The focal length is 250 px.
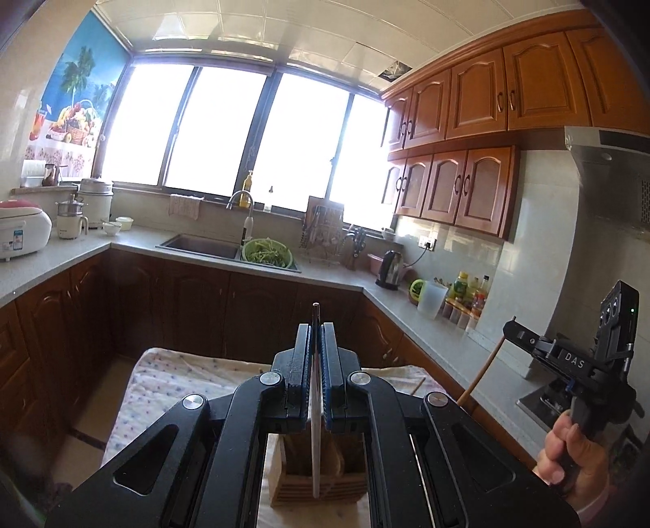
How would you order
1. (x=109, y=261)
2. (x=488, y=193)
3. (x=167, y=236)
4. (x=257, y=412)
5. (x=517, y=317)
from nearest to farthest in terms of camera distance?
(x=257, y=412)
(x=517, y=317)
(x=488, y=193)
(x=109, y=261)
(x=167, y=236)

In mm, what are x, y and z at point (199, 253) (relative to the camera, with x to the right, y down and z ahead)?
(-600, -68, 1238)

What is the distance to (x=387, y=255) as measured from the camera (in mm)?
1434

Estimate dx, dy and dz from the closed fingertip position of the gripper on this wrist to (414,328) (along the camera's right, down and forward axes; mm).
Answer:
(411, 216, 807)

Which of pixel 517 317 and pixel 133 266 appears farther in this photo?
pixel 133 266

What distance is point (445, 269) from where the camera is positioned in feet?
4.825

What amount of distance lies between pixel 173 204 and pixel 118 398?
1.296 meters

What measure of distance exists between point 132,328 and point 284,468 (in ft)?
4.537

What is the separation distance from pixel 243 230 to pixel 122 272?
855 millimetres

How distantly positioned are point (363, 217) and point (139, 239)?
168.6 cm

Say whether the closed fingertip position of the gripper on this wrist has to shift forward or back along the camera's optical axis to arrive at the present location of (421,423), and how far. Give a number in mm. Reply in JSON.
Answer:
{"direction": "back", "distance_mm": 70}

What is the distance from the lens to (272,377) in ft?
0.259

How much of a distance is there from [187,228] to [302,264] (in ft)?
2.774

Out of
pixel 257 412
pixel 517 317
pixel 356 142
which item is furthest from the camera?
pixel 356 142

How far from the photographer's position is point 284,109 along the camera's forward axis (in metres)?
1.718

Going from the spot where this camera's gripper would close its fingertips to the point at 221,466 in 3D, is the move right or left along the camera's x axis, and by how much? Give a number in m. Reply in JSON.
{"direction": "left", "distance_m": 0.021}

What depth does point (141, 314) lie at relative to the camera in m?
1.144

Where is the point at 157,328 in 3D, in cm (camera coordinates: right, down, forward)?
(-87.6, 35.1, 118.8)

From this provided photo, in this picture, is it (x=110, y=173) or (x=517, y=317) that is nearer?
(x=517, y=317)

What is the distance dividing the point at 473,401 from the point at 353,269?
1259 millimetres

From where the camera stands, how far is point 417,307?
3.760ft

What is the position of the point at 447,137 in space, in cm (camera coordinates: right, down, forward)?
(69.4, -66.4, 103.6)

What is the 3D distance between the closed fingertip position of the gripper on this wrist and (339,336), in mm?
1370

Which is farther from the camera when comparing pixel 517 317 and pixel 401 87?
pixel 401 87

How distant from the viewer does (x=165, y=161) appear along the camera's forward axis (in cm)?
159.3

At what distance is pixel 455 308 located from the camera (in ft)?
3.608

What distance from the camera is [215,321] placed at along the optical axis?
49.57 inches
